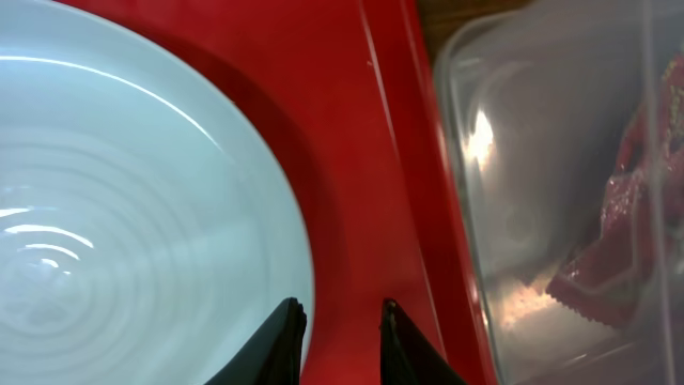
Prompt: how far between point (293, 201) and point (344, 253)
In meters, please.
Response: 0.033 m

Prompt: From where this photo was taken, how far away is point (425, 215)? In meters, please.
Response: 0.147 m

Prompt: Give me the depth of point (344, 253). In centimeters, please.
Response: 14.5 cm

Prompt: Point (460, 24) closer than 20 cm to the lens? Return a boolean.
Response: true

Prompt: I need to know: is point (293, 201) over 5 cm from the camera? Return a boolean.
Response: true

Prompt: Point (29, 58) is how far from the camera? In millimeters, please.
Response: 107 mm

